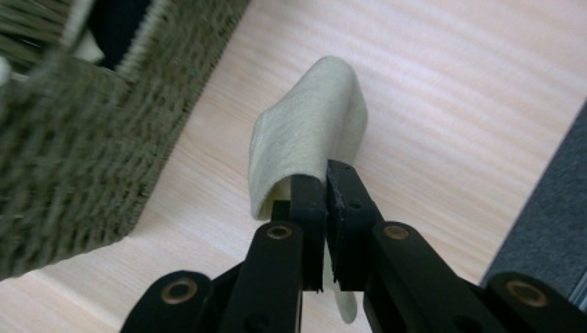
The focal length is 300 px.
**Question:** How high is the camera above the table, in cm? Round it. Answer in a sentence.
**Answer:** The lens's height over the table is 18 cm.

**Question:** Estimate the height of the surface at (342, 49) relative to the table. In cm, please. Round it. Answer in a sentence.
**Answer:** The surface at (342, 49) is 0 cm above the table.

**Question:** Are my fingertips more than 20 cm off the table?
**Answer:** no

